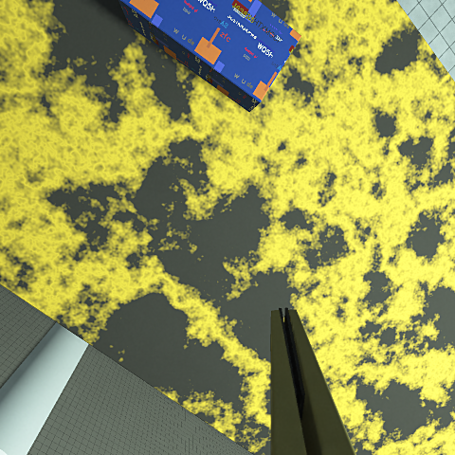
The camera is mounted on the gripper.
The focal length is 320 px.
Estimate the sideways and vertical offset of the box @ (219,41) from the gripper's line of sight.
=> 2.7 centimetres to the left; 7.8 centimetres up.
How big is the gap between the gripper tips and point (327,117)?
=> Approx. 31.8 centimetres.
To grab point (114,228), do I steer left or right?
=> Left.
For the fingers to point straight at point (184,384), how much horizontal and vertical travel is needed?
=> 8.3 centimetres to the left; 29.6 centimetres down.
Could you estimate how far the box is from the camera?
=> Approx. 28.2 centimetres.
